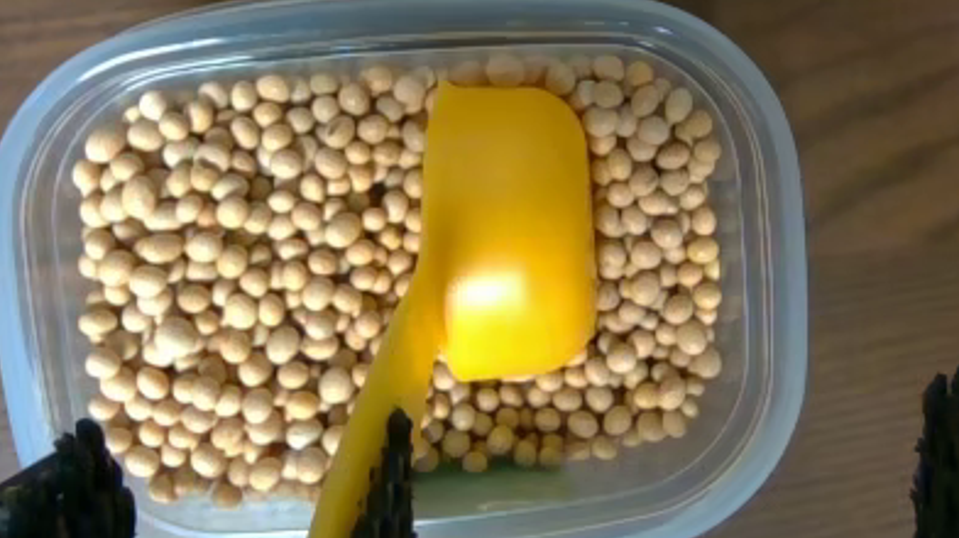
Image-space vertical direction needed to move the yellow scoop at (497, 302) onto the bowl at (514, 524): up or down?
Answer:
down
i'm wondering: would 90 mm forward leave the fingertips short of the yellow scoop at (497, 302)? Yes or no?
Answer:
no
